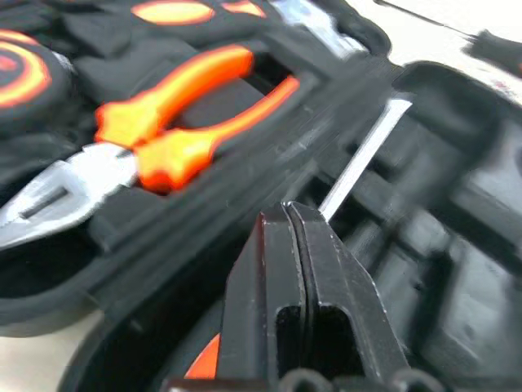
3D dist the spot at pixel (x=265, y=63) to the spot at pixel (x=129, y=32):
3 inches.
larger camera distance the spot at pixel (x=139, y=116) or the spot at pixel (x=265, y=63):
The spot at pixel (x=265, y=63).
the spot at pixel (x=129, y=32) z-depth:
6 inches.
deeper object, the spot at pixel (x=339, y=81) vs the spot at pixel (x=221, y=129):
The spot at pixel (x=339, y=81).
the spot at pixel (x=237, y=27) depth:
7 inches.
lens-to-spot at pixel (x=173, y=160) distance:
5 inches.
